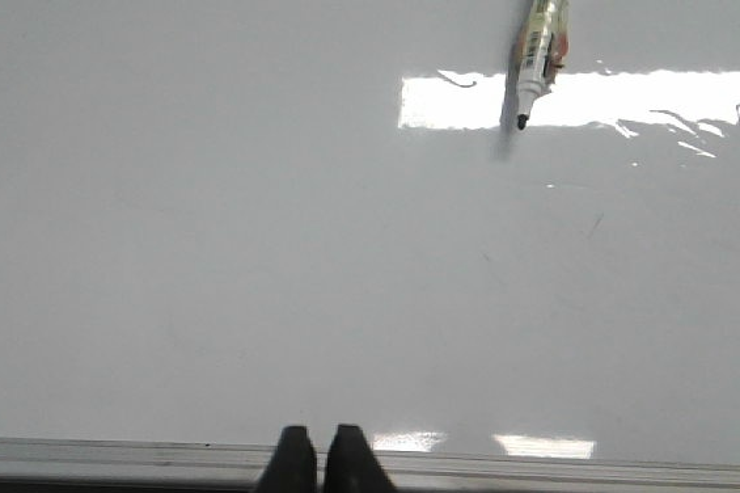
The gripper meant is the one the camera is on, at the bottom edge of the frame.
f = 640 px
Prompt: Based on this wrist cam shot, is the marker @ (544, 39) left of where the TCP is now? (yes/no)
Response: no

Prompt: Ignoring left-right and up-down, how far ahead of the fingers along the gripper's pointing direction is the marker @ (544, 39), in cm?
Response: Approximately 28.4 cm.

